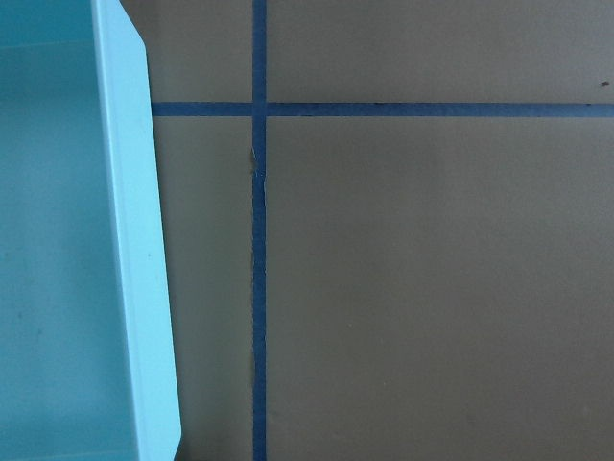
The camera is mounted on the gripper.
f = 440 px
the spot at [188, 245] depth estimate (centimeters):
33.1
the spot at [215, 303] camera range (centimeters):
33.2
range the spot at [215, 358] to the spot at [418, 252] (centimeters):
17.3
